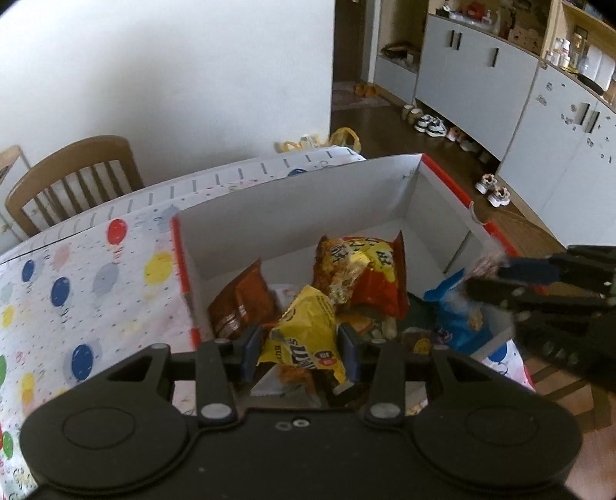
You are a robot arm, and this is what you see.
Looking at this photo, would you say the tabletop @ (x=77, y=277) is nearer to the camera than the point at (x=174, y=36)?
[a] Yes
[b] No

[a] Yes

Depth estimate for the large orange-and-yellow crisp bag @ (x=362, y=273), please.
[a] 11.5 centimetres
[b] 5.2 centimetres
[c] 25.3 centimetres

[c] 25.3 centimetres

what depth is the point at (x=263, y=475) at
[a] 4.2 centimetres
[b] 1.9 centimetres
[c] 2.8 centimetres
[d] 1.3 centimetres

[a] 4.2 centimetres

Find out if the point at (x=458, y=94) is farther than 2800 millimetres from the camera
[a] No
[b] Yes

[a] No

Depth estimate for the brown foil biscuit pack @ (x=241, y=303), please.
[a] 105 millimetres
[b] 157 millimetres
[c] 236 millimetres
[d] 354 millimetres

[c] 236 millimetres

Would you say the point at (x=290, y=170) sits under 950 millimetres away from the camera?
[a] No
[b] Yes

[b] Yes

